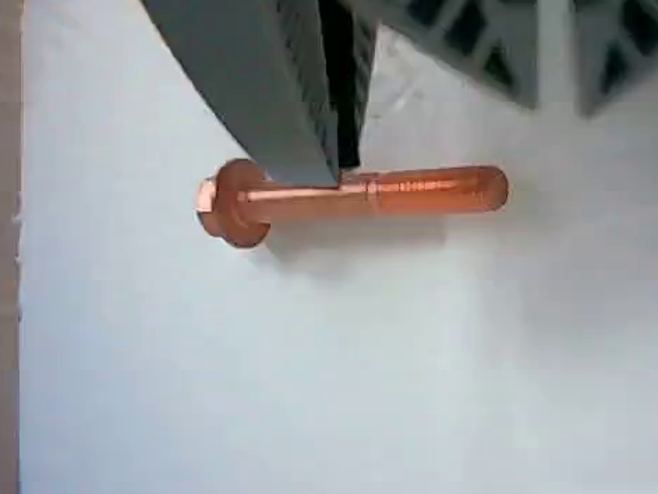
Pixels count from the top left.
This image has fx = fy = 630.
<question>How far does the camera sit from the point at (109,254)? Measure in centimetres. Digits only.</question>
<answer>22.6</answer>
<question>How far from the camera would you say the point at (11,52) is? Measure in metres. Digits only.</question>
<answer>0.209</answer>
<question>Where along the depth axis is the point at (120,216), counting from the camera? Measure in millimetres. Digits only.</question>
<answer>226</answer>
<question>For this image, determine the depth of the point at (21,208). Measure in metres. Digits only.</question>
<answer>0.216</answer>
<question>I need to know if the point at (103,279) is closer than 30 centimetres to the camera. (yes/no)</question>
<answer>yes</answer>
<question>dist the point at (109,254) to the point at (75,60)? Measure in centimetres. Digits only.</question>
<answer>6.7</answer>
